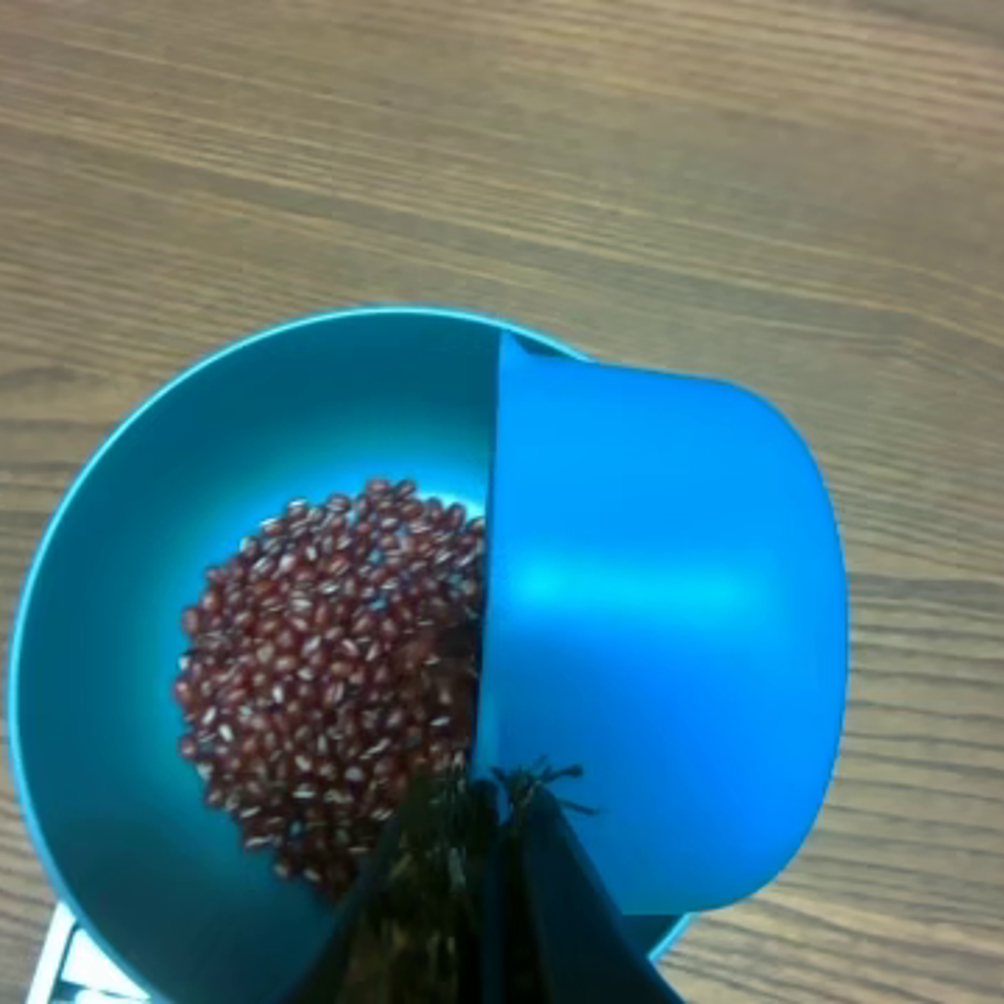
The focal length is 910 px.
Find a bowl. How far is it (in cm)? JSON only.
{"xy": [347, 400], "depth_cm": 24.6}
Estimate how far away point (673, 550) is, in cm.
10.5
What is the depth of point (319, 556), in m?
0.252
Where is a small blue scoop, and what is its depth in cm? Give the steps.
Location: (662, 681)
Edge pixels: (485, 621), (847, 641)
Size in the image = √((847 - 485)² + (641 - 621)²) = 363 px
True size ≈ 4.4 cm
Distance from the camera = focal length × true size / size in the image = 910 × 4.4 / 363 = 11.0 cm
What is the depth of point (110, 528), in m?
0.214
